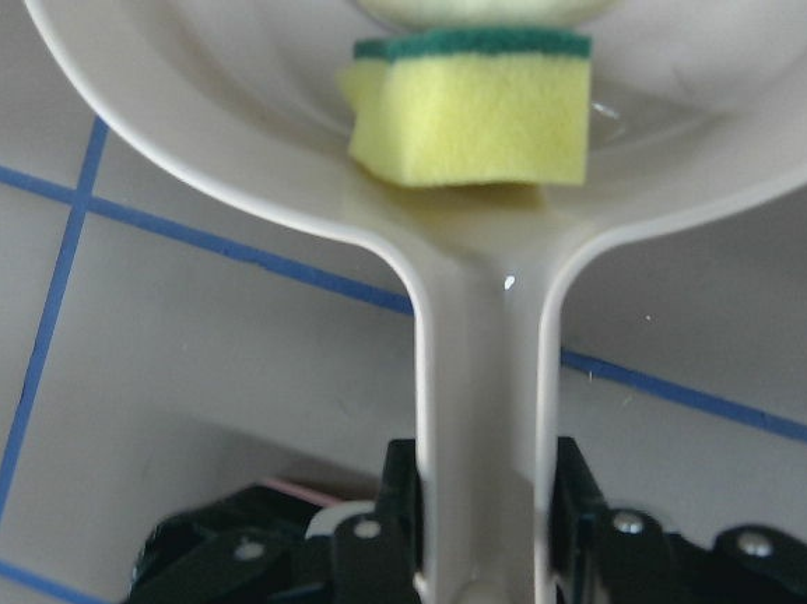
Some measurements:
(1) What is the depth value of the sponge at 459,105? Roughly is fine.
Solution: It's about 17 cm away.
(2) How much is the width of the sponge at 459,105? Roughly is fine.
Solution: About 4 cm across.
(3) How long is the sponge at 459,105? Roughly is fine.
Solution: Maybe 6 cm.
